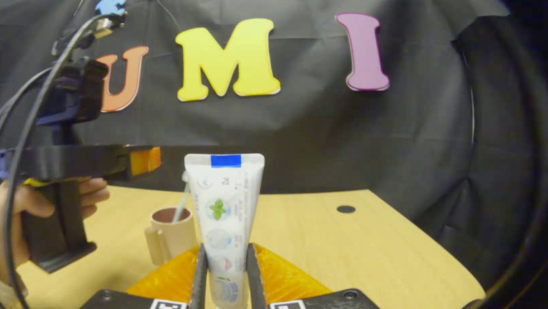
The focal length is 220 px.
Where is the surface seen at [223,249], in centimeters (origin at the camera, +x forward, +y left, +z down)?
(11.6, 2.8, 6.5)

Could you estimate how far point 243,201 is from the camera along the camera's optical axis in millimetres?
112

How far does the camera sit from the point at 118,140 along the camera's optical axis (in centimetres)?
69.0

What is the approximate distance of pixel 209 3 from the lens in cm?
61.9

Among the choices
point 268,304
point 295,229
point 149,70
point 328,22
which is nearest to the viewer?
point 268,304

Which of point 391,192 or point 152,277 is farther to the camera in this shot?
point 391,192

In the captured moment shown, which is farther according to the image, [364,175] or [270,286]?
[364,175]

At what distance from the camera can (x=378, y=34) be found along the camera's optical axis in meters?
0.535

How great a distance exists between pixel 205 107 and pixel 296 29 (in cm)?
43.0

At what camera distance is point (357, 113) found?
2.055 ft

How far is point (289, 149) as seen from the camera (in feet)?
2.222

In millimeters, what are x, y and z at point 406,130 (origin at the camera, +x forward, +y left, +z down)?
(615, -446, -83)

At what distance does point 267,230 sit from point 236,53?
23.97 inches

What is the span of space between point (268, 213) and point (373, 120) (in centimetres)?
44.6

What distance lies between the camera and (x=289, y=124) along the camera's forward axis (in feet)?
2.145

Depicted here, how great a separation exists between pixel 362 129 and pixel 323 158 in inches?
6.47

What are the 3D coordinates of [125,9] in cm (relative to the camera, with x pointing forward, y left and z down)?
(62.9, 66.7, -80.8)

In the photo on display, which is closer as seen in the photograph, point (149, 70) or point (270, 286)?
point (270, 286)

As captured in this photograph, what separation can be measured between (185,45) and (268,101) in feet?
1.299

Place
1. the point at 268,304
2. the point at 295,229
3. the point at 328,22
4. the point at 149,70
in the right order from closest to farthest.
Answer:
the point at 268,304 → the point at 295,229 → the point at 328,22 → the point at 149,70

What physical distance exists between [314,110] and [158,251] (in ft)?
1.878

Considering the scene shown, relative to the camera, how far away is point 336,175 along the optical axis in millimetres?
695

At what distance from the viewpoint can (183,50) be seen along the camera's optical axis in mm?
646
